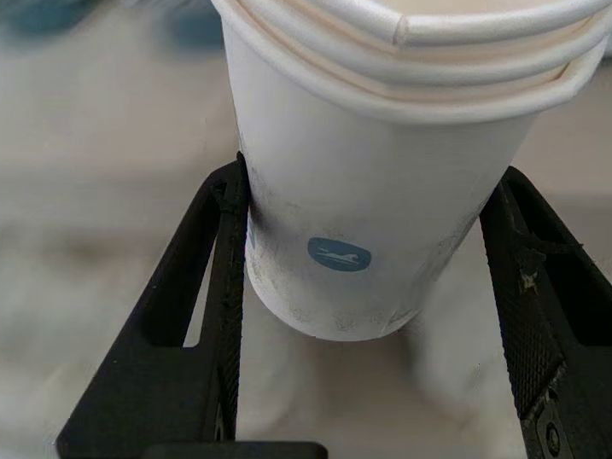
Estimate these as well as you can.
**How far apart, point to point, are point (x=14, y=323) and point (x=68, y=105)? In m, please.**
0.522 m

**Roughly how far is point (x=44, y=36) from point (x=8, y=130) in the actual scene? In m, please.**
0.190 m

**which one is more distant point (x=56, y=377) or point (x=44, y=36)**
point (x=56, y=377)

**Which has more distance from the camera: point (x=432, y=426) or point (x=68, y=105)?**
point (x=432, y=426)

